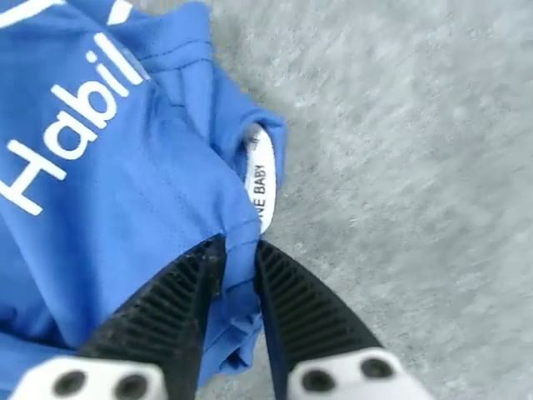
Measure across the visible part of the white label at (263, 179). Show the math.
Actual size ≈ 1.1 cm
Edge pixels: (246, 179), (276, 179)
Size in pixels = 276 - 246 = 30 px
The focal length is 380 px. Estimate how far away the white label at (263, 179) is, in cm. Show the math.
Distance = focal length * actual size / size in pixels = 380 * 1.1 / 30 = 13.9 cm
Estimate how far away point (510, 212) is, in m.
0.181
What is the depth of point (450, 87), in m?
0.162
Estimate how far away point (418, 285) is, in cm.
18.7
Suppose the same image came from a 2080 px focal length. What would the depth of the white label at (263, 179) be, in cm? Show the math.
Distance = focal length * actual size / size in pixels = 2080 * 1.1 / 30 = 76.3 cm
